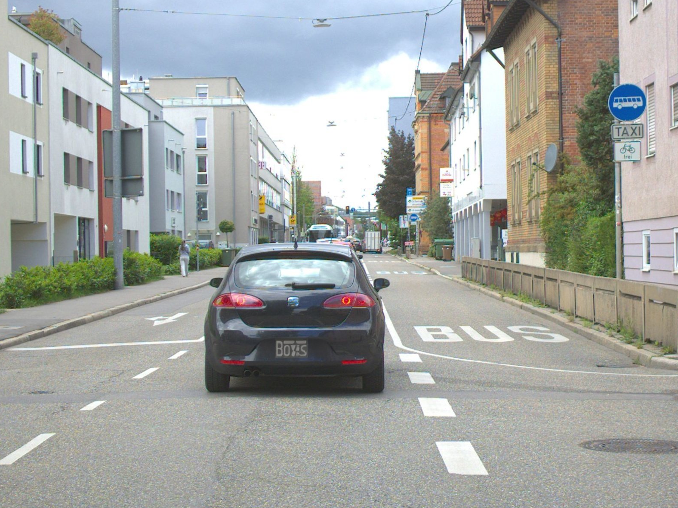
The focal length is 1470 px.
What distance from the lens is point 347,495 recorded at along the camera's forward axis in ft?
28.8

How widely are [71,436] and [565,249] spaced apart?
31.0m

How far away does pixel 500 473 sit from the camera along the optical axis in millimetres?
9579

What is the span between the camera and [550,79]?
4457 cm

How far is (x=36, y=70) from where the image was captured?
55.7m

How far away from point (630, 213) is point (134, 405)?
19.8 m

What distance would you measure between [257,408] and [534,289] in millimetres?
22391

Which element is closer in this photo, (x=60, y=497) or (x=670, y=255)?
(x=60, y=497)

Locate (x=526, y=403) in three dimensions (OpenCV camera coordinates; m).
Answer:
(1.74, 1.38, 13.67)

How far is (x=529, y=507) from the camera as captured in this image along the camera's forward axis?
8.37m

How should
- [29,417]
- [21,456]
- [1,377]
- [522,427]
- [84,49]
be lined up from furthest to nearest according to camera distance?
[84,49] → [1,377] → [29,417] → [522,427] → [21,456]

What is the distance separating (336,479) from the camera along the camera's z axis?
9.22m

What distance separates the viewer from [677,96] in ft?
87.2

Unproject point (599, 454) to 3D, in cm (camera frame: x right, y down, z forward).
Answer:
(183, 140, 1035)

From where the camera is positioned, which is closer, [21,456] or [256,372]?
[21,456]

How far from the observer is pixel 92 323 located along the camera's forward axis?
2919 centimetres

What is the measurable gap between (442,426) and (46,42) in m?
48.3

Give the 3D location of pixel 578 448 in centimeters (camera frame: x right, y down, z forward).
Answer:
(173, 140, 1061)

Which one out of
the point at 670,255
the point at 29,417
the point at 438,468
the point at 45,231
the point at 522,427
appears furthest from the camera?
the point at 45,231

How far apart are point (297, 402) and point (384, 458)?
10.9ft

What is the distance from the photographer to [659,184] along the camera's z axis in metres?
28.5

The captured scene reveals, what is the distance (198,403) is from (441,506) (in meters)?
5.35

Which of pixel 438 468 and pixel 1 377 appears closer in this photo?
pixel 438 468
